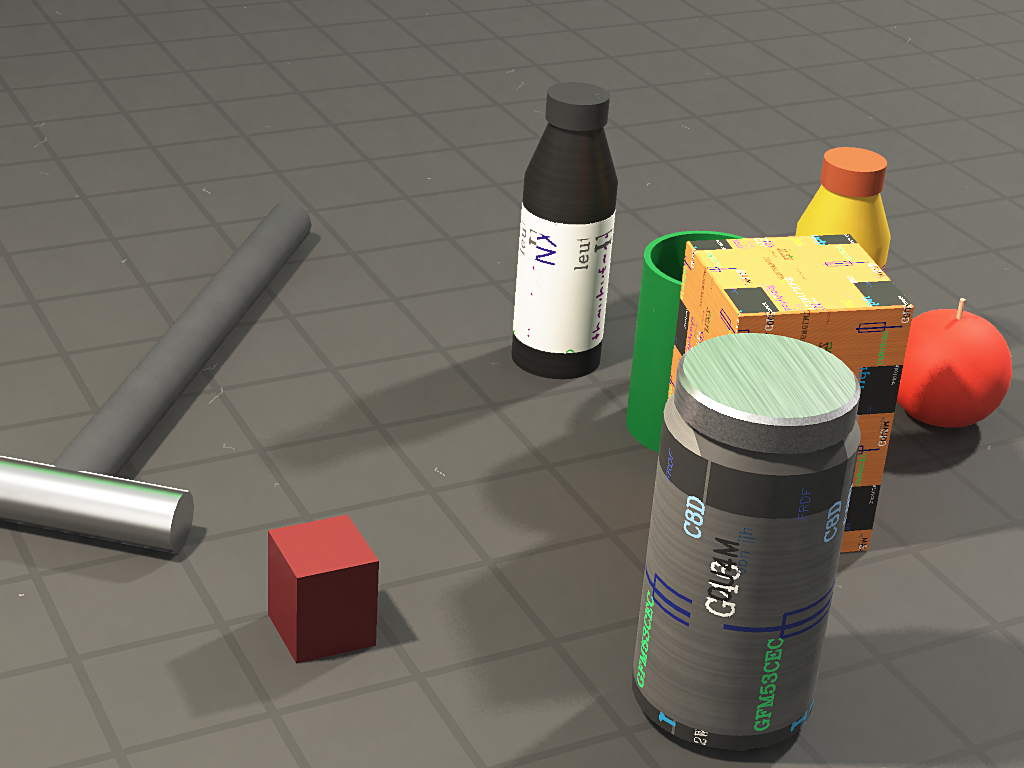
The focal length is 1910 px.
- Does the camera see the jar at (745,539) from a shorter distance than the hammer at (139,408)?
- yes
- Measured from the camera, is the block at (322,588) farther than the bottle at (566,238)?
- no
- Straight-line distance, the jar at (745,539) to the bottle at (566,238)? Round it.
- 29cm or so.
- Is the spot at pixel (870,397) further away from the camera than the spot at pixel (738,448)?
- yes
